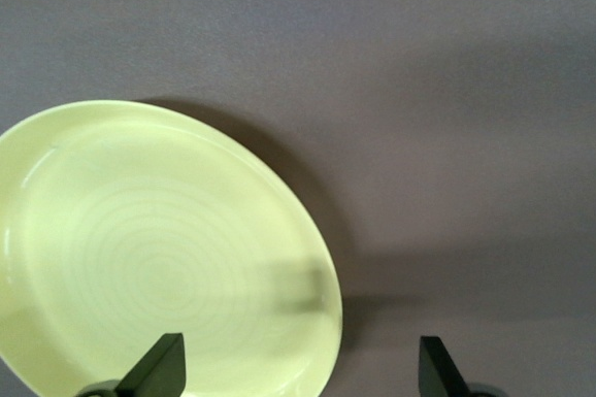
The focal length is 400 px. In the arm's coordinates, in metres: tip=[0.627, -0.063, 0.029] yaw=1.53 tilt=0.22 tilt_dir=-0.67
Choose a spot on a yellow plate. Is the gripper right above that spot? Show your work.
Yellow plate: at (147, 227)
Spot straight below the gripper: (315, 313)
Error right in the image ~ -0.081 m
Error up in the image ~ 0.039 m
Image right, in the arm's axes = (cos(yaw), sin(yaw)) = (cos(1.53), sin(1.53)) = (0.041, 0.999)
Image up, in the arm's axes = (-sin(yaw), cos(yaw)) = (-0.999, 0.041)
Move = error right * image right + error up * image up = -0.081 * (0.041, 0.999) + 0.039 * (-0.999, 0.041) = (-0.042, -0.079) m
Goal = tip + move = (0.627, -0.063) + (-0.042, -0.079) = (0.585, -0.142) m
Length of the move = sqrt((-0.042)**2 + (-0.079)**2) = 0.089 m
Lined up (within 0.02 m)? 0.089 >= 0.02, so no
